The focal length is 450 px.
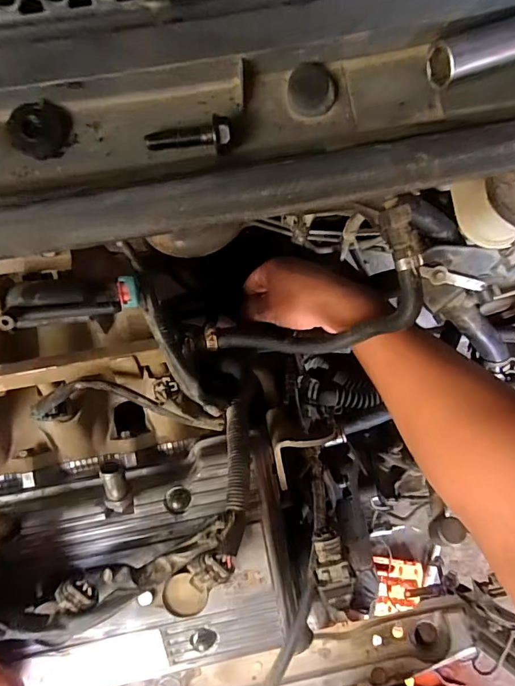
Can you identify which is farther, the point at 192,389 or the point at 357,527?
the point at 357,527

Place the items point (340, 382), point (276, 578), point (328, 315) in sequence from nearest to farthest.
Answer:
point (276, 578) < point (328, 315) < point (340, 382)

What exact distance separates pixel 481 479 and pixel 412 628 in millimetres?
638

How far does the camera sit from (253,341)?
1.195 ft

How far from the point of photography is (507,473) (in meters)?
0.287

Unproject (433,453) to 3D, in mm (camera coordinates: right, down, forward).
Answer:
(133, 84, 333)

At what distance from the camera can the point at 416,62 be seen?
18.0cm

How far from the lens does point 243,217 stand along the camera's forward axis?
0.504 feet

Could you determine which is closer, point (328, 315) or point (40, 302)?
point (40, 302)

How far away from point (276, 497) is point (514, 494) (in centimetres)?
18.8

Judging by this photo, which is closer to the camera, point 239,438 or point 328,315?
point 239,438

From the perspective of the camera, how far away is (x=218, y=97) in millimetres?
176

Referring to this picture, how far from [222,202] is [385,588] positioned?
138.6 cm

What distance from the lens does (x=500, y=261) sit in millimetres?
349

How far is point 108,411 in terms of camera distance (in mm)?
416

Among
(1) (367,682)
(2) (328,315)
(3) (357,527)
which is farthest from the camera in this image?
(1) (367,682)

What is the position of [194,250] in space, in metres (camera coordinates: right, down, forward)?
(-0.035, -0.052, 0.260)

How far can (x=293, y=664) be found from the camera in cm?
73.5

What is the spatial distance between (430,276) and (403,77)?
192 millimetres

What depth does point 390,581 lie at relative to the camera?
1.260 m

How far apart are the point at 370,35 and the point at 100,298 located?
0.217 meters

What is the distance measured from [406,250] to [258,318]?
20.8 centimetres

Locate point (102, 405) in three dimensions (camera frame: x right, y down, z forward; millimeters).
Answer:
(-139, 57, 410)
